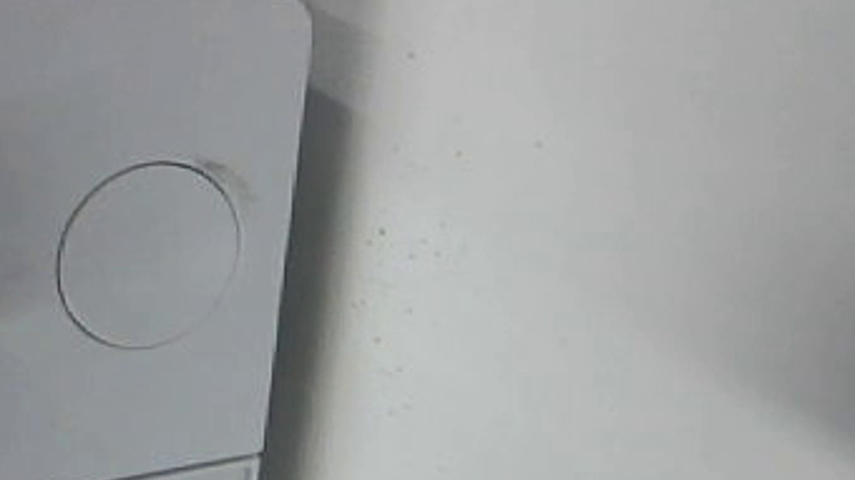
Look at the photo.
estimated width of the round button near (149, 257):
3 centimetres
distance from camera to the round button near (149, 257):
22 centimetres
